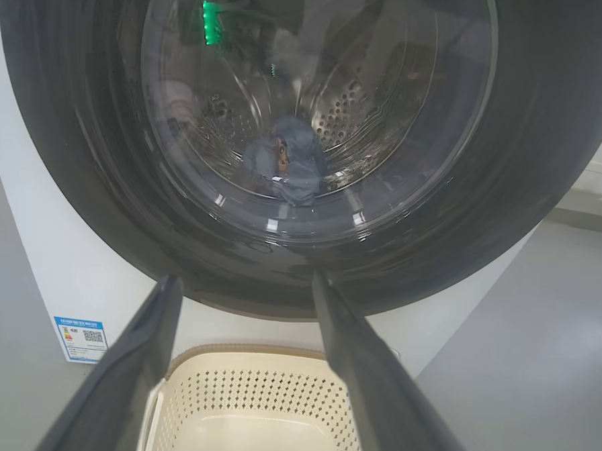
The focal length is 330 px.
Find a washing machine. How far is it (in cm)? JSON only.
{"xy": [435, 135], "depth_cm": 31.7}
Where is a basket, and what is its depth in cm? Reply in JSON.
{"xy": [249, 412], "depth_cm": 49.0}
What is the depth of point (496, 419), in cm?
52.7
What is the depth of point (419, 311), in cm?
43.6
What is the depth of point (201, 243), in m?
0.329
